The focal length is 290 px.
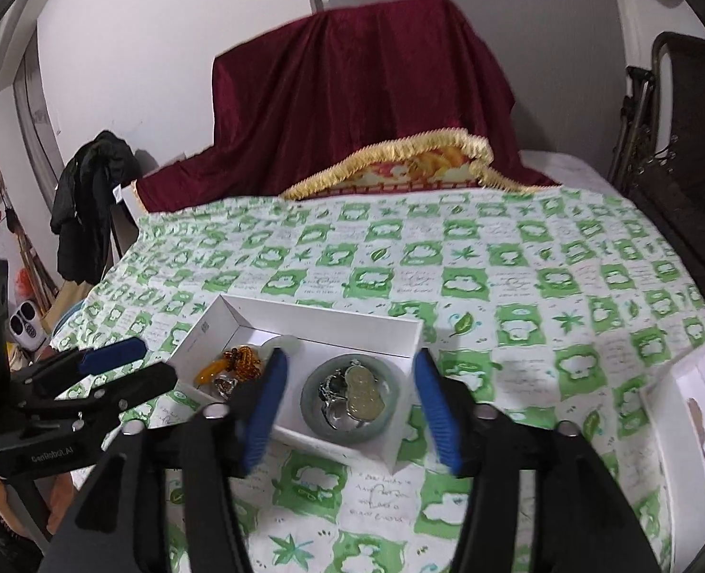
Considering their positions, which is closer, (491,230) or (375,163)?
(491,230)

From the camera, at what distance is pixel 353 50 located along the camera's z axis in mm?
299

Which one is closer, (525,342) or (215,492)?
(215,492)

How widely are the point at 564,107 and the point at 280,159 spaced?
0.670m

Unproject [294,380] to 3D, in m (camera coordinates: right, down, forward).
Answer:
(-0.047, 0.076, 0.224)

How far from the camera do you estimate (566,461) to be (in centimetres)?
4.5

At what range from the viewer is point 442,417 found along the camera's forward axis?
0.072m

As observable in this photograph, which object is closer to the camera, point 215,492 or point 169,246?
point 215,492

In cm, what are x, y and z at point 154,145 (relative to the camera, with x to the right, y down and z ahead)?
(-71.3, -50.3, 78.3)

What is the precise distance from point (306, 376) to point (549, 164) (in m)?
0.600

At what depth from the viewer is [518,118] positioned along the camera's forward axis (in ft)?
1.729

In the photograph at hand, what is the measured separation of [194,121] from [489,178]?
0.842 metres

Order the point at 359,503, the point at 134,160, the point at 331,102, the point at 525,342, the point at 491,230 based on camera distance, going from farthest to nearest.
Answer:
the point at 134,160, the point at 331,102, the point at 491,230, the point at 525,342, the point at 359,503

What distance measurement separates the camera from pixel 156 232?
1.795 feet

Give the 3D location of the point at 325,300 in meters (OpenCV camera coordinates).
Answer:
(-0.026, 0.013, 0.281)

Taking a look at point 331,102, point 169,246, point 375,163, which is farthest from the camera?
point 169,246

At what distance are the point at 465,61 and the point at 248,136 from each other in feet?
1.118

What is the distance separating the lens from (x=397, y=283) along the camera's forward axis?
27.9 cm

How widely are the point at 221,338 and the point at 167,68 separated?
0.921m

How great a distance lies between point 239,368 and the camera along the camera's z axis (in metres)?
0.217

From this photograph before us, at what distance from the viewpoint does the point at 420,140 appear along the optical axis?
365mm

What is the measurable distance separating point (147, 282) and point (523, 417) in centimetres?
50.8

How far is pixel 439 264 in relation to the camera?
28.8 cm
